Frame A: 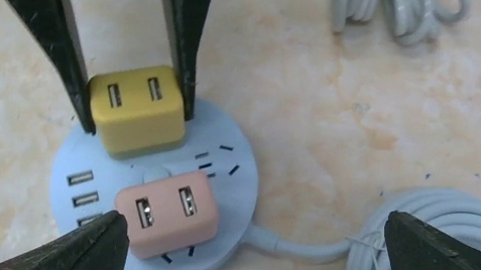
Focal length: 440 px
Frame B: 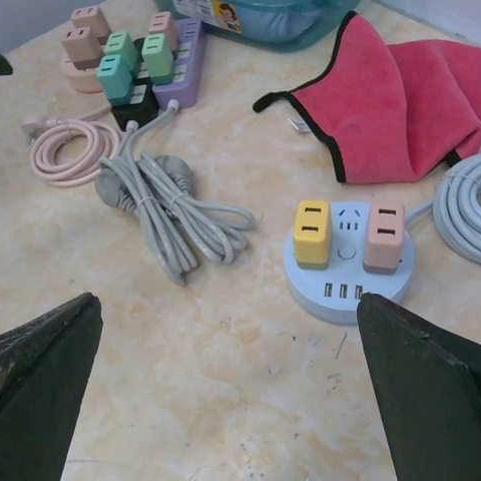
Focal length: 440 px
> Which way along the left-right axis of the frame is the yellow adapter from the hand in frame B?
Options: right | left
right
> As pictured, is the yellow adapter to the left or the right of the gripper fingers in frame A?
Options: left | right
left
